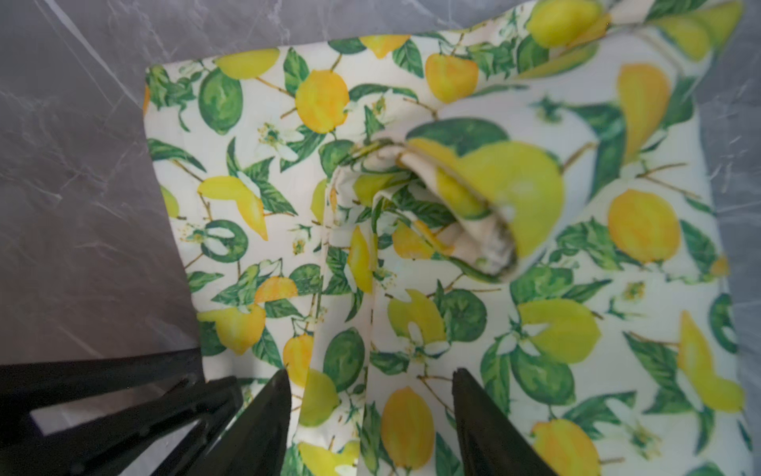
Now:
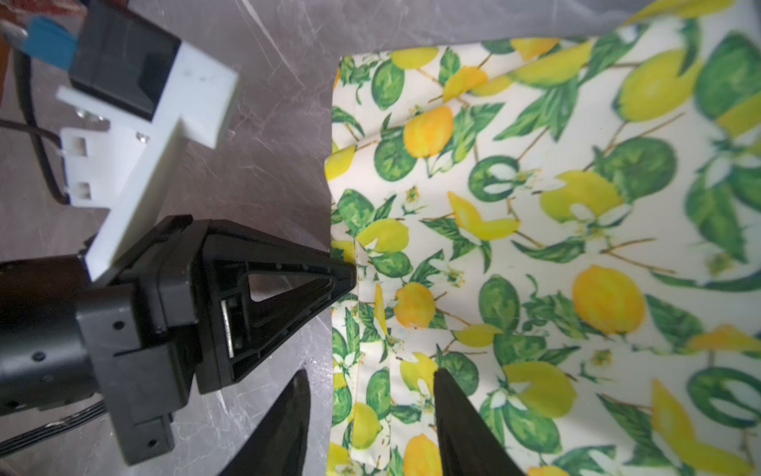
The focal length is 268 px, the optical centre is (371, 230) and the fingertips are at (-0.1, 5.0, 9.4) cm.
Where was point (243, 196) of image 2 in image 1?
[87, 288]
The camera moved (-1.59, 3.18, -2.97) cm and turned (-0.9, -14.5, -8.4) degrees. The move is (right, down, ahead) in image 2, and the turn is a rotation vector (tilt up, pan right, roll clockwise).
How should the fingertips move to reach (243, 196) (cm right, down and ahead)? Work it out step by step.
Match in image 1: (87, 288)
Lens distortion: small, but non-square pixels can throw off triangulation
Estimated depth ≈ 20.9 cm
Right of the camera ≈ -10.0 cm
Down from the camera ≈ -2.5 cm
Offset = (right, down, depth) − fingertips = (-10.0, -2.5, 20.9) − (-0.1, 5.0, 9.4) = (-9.9, -7.5, 11.5) cm
Between the fingers? no
